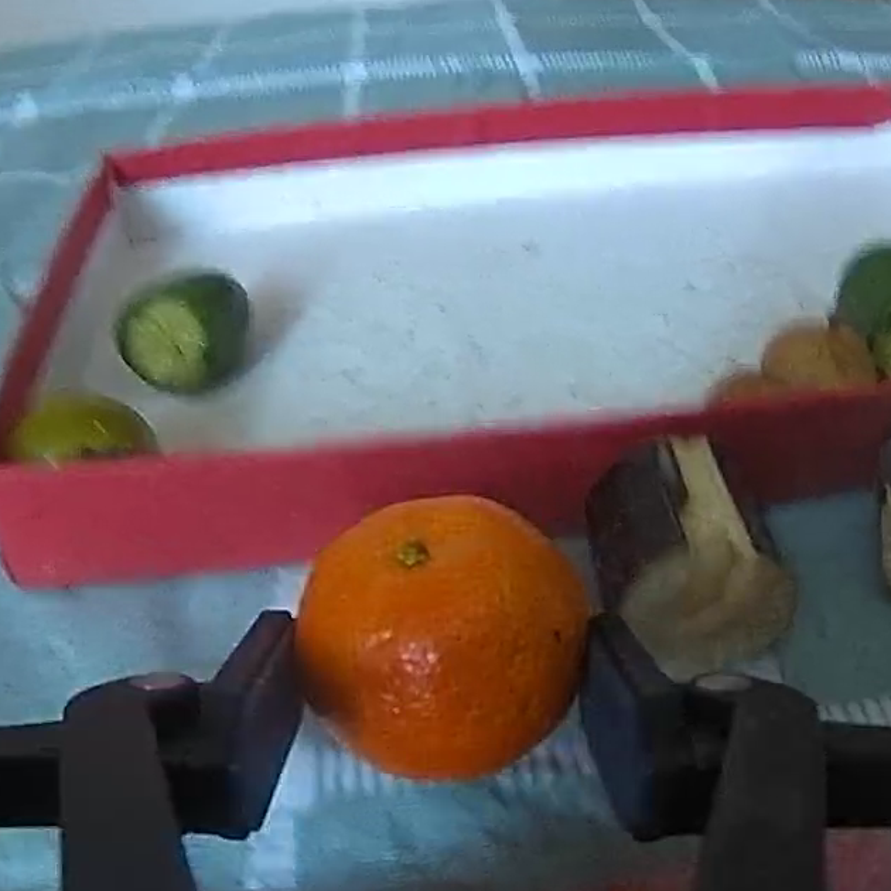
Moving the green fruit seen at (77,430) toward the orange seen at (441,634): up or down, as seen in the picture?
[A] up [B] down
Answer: B
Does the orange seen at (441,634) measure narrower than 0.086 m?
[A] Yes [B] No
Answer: A
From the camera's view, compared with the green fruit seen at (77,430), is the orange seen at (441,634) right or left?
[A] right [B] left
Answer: A
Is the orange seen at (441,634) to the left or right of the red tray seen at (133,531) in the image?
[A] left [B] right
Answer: B
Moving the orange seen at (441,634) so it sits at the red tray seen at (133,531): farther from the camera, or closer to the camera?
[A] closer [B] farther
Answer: B
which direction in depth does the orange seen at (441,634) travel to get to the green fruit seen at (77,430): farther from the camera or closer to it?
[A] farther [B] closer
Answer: A
